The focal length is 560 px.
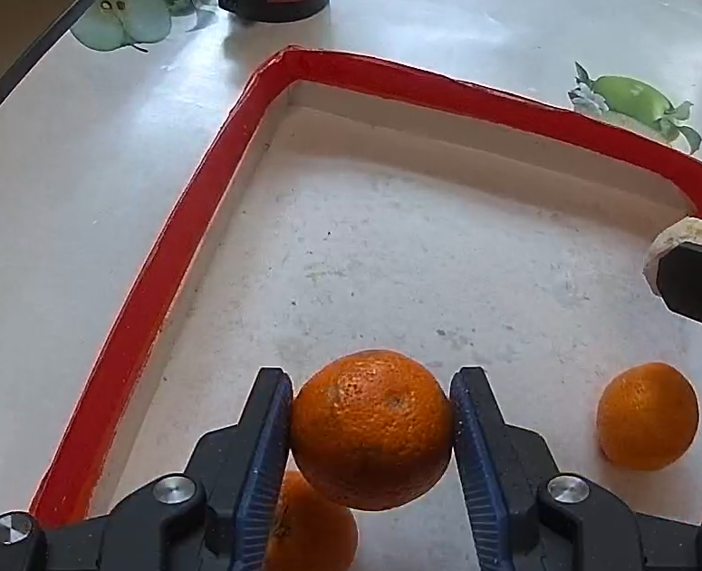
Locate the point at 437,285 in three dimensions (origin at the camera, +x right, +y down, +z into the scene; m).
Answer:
(0.030, 0.000, 0.193)

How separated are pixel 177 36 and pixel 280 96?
0.084 metres

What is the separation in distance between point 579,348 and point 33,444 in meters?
0.186

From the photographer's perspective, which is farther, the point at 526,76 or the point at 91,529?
the point at 526,76

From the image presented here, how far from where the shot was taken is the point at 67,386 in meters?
0.165

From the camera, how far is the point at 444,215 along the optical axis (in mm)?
208

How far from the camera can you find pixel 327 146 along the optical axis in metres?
0.221

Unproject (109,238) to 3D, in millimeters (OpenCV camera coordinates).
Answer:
(-90, -16, 193)

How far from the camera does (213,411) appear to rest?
6.51 inches

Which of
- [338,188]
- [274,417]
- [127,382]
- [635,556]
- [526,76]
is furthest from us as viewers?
[526,76]

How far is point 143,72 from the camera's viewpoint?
236 mm

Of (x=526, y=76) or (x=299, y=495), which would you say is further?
(x=526, y=76)

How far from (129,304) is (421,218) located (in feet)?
0.360

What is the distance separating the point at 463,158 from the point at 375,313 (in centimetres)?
8.2

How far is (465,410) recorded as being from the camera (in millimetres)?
107

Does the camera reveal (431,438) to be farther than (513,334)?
No

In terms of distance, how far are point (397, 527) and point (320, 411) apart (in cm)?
6.4

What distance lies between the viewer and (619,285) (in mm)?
198

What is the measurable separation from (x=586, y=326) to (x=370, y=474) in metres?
0.117

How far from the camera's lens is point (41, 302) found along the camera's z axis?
0.177 m

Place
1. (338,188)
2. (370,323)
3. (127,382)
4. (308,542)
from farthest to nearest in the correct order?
(338,188)
(370,323)
(127,382)
(308,542)

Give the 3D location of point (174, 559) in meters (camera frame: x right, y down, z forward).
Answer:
(-0.026, 0.040, 0.071)

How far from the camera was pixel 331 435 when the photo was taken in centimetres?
10.8
